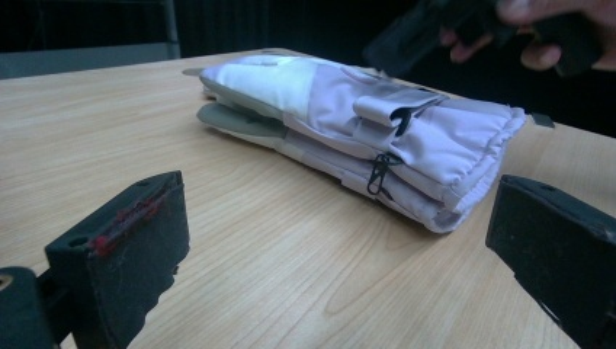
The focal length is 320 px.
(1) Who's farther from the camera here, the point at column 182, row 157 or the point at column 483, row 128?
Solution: point at column 182, row 157
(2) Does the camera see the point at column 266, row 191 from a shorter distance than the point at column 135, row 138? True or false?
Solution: true
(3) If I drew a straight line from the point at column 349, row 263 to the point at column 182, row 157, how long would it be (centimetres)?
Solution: 16.2
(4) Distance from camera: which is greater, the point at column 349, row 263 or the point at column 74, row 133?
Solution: point at column 74, row 133
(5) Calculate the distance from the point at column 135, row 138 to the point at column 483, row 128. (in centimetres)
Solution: 27.1
